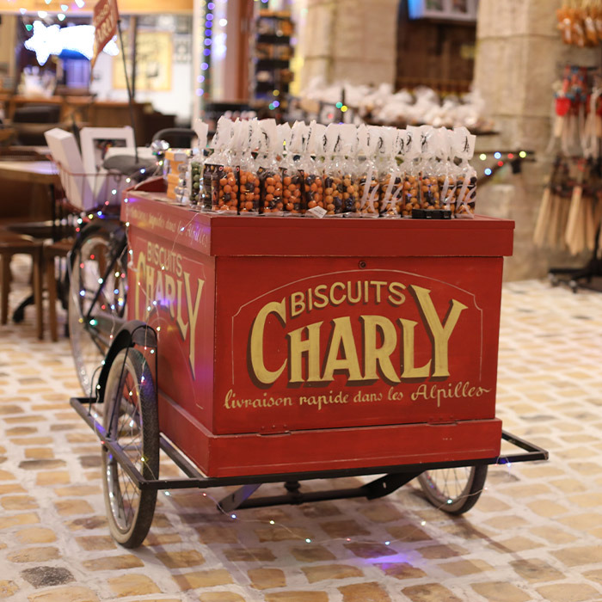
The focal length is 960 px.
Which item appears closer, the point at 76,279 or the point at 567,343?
the point at 76,279

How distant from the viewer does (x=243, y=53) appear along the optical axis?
1530cm

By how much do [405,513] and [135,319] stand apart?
47.6 inches

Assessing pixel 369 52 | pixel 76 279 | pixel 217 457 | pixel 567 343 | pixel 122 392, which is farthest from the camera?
pixel 369 52

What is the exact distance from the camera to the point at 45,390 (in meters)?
4.96

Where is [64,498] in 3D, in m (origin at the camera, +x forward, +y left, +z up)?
(3.52, 0.87, -0.72)

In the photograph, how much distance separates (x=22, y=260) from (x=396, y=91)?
5.14 metres

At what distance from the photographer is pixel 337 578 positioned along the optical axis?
296 centimetres

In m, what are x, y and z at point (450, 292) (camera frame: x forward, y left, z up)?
(2.87, -0.44, 0.02)

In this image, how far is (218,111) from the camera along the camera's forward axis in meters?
10.8

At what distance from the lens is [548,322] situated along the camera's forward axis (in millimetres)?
7012

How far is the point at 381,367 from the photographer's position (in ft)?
9.29

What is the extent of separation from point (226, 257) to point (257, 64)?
10.4 meters

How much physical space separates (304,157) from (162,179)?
1.01 m

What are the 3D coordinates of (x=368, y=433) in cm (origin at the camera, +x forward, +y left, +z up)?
(282, -20, -39)

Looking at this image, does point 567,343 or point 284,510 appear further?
point 567,343

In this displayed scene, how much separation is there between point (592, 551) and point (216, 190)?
5.72 feet

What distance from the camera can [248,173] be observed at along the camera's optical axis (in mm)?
2777

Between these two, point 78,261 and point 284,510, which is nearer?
point 284,510

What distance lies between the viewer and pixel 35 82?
14562 mm

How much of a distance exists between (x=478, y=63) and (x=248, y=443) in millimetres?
6864

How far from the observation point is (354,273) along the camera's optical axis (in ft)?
9.11

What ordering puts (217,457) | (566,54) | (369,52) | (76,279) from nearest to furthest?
(217,457), (76,279), (566,54), (369,52)
